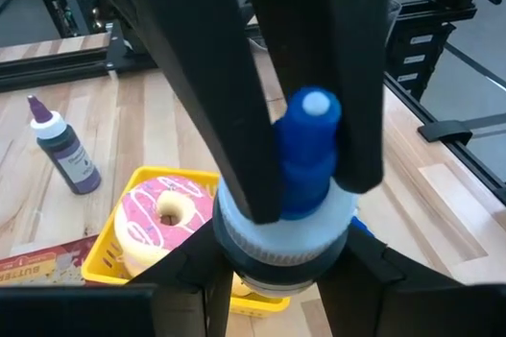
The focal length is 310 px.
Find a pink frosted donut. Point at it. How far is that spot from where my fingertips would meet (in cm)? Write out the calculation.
Where the fingertips would meet: pixel (274, 221), depth ≈ 11.0 cm
Pink frosted donut: pixel (149, 239), depth ≈ 22.7 cm
Forward = object depth - fingertip depth = 22.7 - 11.0 = 11.7 cm
Right of the fingertips ≈ -8.1 cm
Down from the fingertips ≈ 3.4 cm
Total distance = sqrt(forward^2 + right^2 + down^2) = sqrt(11.7^2 + (-8.1)^2 + 3.4^2) = 14.6 cm
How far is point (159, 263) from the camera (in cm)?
6.6
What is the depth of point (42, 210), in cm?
34.4
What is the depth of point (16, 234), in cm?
32.3
